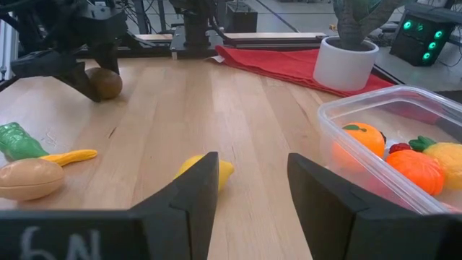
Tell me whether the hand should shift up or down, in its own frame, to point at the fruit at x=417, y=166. To aim directly at the fruit at x=417, y=166, the end effector must shift, in its own frame, down.
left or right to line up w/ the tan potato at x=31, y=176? To reach the tan potato at x=31, y=176, the hand has to go left.
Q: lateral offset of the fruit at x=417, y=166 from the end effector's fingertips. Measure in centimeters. The side-to-side move that centers the gripper on the fruit at x=417, y=166 is 17 cm right.
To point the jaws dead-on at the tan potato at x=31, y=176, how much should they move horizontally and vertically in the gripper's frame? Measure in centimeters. The in-plane displacement from the gripper axis to the tan potato at x=31, y=176 amounts to 20 cm left and 7 cm down.
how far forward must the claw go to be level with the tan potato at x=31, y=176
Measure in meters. Ignoring sideways offset, the tan potato at x=31, y=176 is ahead of the fingertips along the gripper's pointing direction by 0.09 m.
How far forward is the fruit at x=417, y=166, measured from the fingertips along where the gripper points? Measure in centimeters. Ignoring sideways offset, the fruit at x=417, y=166 is ahead of the fingertips along the gripper's pointing direction by 11 cm.
